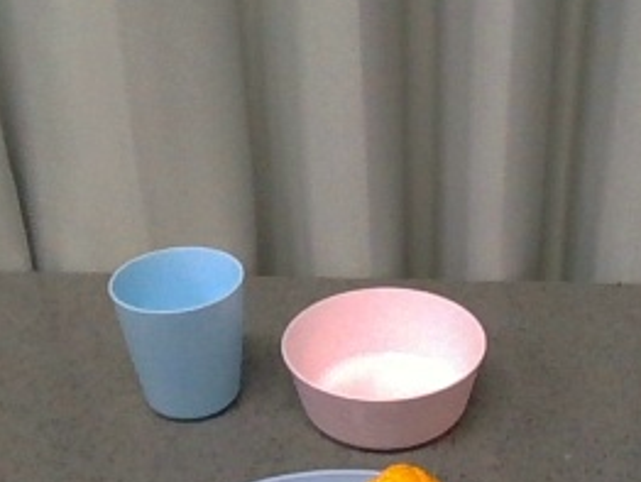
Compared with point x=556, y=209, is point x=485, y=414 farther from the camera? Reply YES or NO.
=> NO
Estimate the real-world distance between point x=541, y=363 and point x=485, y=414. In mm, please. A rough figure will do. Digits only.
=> 71
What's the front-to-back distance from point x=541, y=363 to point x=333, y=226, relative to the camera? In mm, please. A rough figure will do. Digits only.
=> 108
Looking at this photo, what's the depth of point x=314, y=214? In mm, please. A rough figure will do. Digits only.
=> 733
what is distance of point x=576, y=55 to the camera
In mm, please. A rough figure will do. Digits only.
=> 680
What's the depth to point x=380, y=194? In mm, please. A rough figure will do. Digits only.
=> 717
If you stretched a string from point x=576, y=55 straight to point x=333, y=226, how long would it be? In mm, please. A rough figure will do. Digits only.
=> 213
